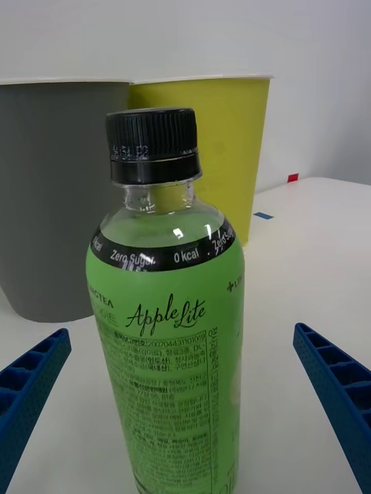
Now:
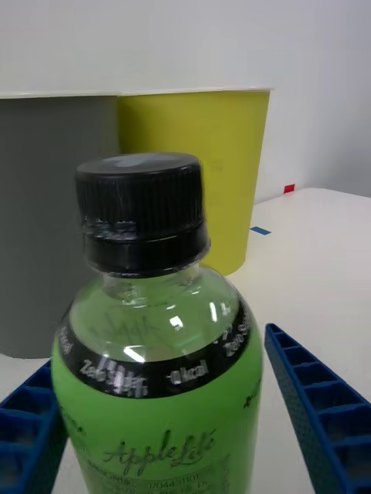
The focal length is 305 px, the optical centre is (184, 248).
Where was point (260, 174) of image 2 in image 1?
[264, 163]
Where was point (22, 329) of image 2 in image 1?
[44, 293]
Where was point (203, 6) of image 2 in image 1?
[208, 0]
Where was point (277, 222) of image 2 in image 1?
[280, 208]
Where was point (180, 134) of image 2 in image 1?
hidden
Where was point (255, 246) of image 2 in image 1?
[257, 229]
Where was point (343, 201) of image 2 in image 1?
[345, 188]
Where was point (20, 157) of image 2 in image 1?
[47, 134]
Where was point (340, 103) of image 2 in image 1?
[343, 93]
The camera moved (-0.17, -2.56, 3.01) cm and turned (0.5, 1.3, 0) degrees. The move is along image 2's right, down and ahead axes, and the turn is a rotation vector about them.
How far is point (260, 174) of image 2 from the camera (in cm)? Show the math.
Same point in image 1: (264, 163)
Lens distortion: small
Corrected for the turn = (264, 163) rotated by (-0.5, -1.3, 0) degrees = (256, 166)
Shift in y = 166 − 174 = -8 px, too small to triangulate
Depth ≈ 67.9 cm
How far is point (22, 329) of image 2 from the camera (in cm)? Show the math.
Same point in image 1: (44, 293)
Lens distortion: small
Corrected for the turn = (44, 293) rotated by (-0.5, -1.3, 0) degrees = (35, 296)
Shift in y = 296 − 329 = -33 px
Pixels from centre = 296 − 248 = 48 px
Depth = (focal length × move down − pixels from centre × move ahead) ÷ shift = (305 × (-2.56) − 48 × 3.01) ÷ (-33) = (-780.8 − 144.48) ÷ (-33) = -925.28 ÷ (-33) = 28.0 cm
